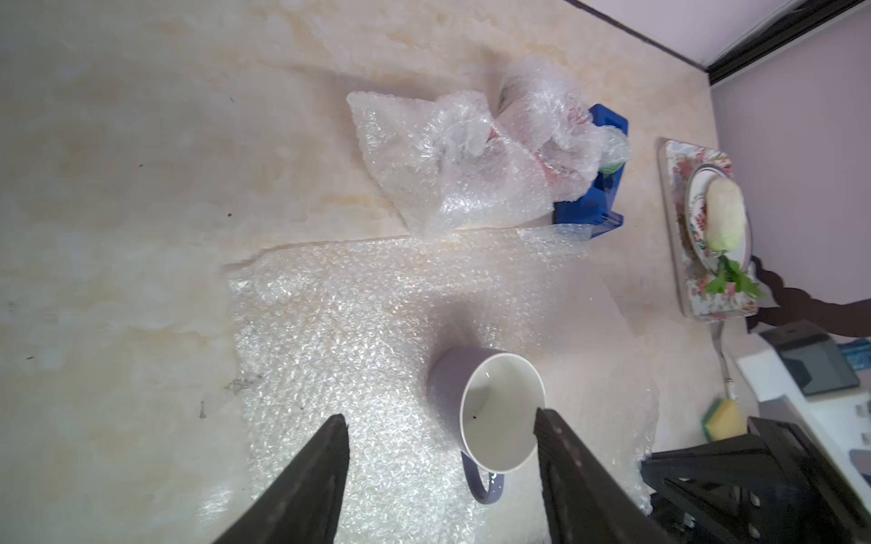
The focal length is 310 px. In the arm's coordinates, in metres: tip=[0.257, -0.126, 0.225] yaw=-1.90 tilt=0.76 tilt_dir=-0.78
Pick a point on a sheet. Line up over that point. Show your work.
Sheet: at (354, 339)
Spot straight below the gripper: (351, 365)
Gap right in the image: about 0.002 m
Gap up in the image: about 0.022 m
Image right, in the arm's axes = (cos(yaw), sin(yaw)) = (cos(-1.90), sin(-1.90)) = (-0.323, -0.946)
Image up, in the arm's axes = (-sin(yaw), cos(yaw)) = (0.946, -0.323)
Move = gap right * image right + gap up * image up = 0.002 * (-0.323, -0.946) + 0.022 * (0.946, -0.323) = (0.020, -0.009) m
Target = tip + move = (0.257, -0.126) + (0.020, -0.009) = (0.277, -0.135) m
Length of the move = sqrt(0.020^2 + (-0.009)^2) = 0.022 m
Lined up to begin with (within 0.02 m)? 0.022 >= 0.02, so no
